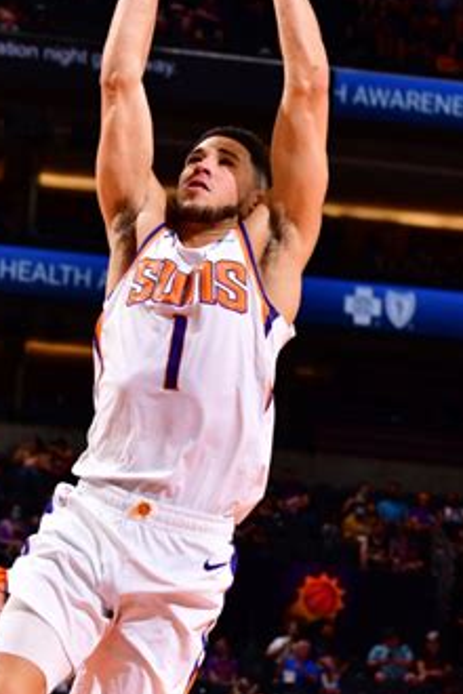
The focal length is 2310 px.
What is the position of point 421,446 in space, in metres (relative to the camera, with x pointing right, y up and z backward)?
(2.80, -1.47, -34.01)

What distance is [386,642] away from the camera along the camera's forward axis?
26145 millimetres

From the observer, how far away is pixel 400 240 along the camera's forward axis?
36403 millimetres

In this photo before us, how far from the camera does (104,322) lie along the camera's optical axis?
19.6 ft

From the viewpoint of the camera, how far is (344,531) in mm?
28759

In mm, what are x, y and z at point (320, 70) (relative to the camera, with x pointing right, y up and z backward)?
(231, 716, -6050)

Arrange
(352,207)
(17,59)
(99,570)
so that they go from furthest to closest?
(352,207) → (17,59) → (99,570)

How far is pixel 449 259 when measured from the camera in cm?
3417

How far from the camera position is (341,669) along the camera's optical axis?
25100mm

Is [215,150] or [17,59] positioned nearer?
[215,150]

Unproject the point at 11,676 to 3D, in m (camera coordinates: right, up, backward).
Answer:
(-0.52, -0.78, -5.41)

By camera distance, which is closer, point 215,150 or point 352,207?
point 215,150

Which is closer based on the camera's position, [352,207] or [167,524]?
[167,524]

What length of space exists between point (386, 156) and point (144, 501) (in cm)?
3075

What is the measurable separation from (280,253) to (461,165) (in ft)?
101

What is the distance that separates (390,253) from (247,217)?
95.7 feet

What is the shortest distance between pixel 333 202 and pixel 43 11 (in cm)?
690

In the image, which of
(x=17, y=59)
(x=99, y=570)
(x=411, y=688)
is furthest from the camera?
(x=17, y=59)

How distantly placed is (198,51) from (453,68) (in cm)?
382

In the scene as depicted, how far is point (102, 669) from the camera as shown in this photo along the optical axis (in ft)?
19.2

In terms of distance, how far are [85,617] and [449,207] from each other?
31763 millimetres

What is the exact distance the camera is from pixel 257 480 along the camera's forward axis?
5.95 meters

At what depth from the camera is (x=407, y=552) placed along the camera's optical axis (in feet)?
93.4
